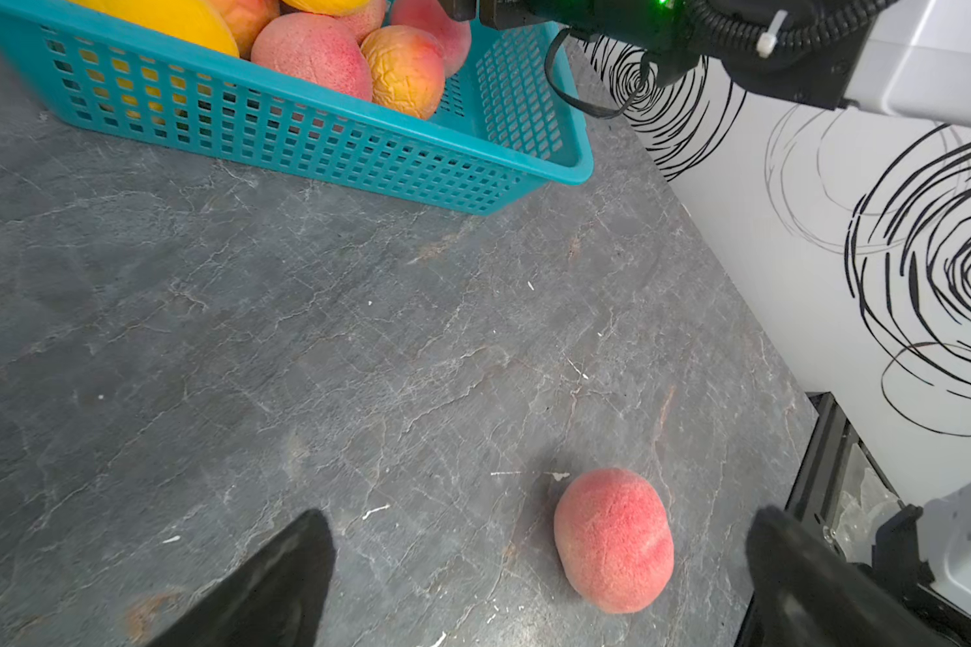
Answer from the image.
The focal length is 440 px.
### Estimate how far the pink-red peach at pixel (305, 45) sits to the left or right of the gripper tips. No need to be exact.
15 cm left

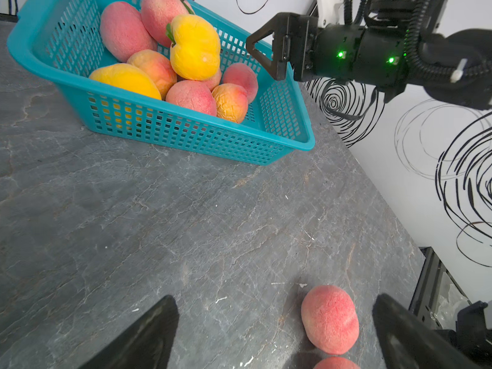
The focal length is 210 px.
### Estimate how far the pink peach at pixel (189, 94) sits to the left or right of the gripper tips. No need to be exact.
12 cm left

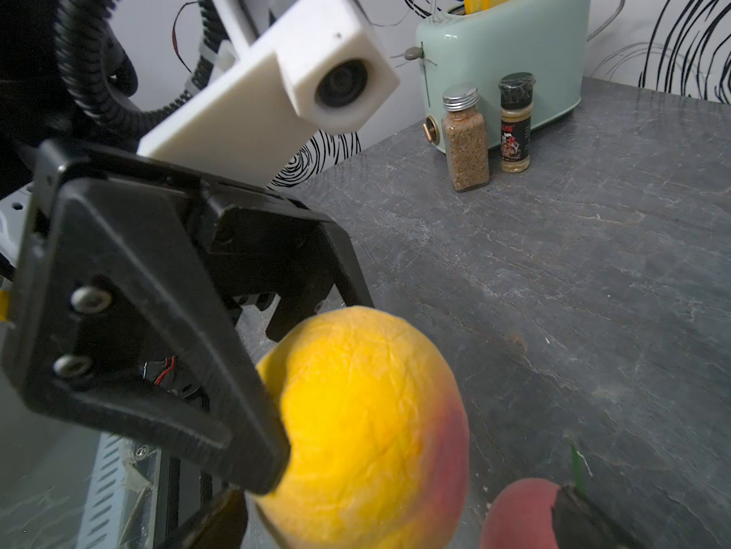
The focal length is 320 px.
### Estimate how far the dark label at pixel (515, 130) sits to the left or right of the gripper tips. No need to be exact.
14 cm right

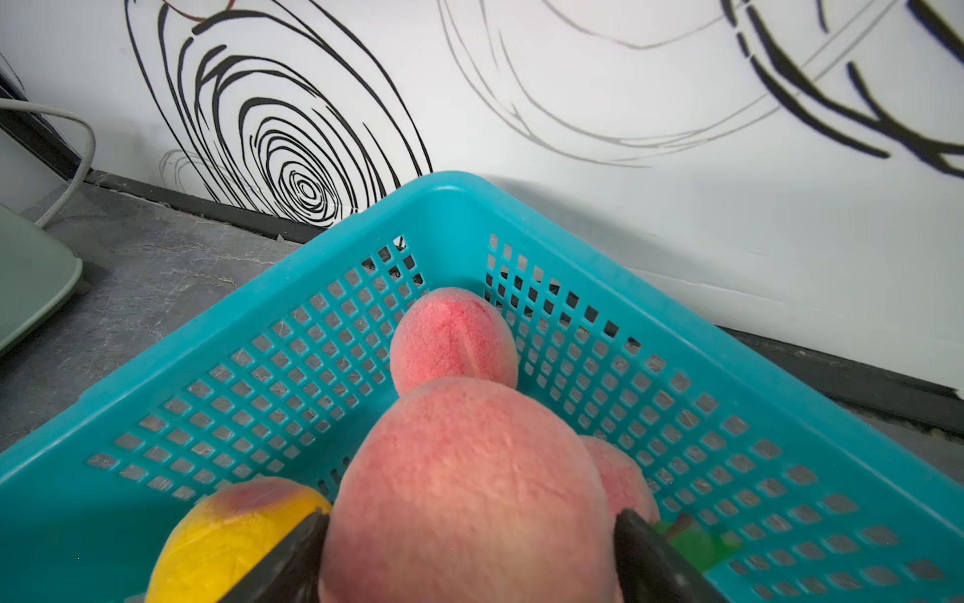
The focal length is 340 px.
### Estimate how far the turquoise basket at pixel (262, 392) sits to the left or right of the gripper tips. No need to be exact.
11 cm left

